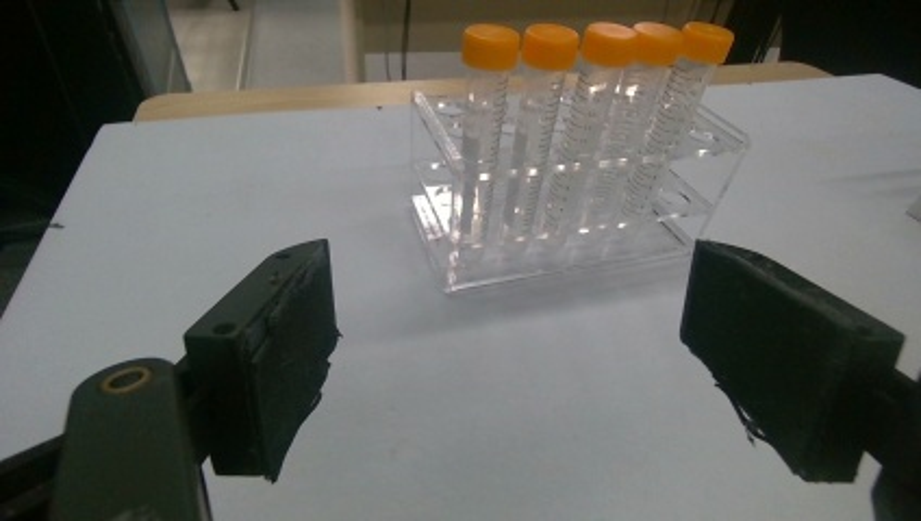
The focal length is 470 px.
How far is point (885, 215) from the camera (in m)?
0.326
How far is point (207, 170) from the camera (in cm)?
30.7
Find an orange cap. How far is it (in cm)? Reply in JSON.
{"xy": [489, 40], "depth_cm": 16.6}
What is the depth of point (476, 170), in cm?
19.7
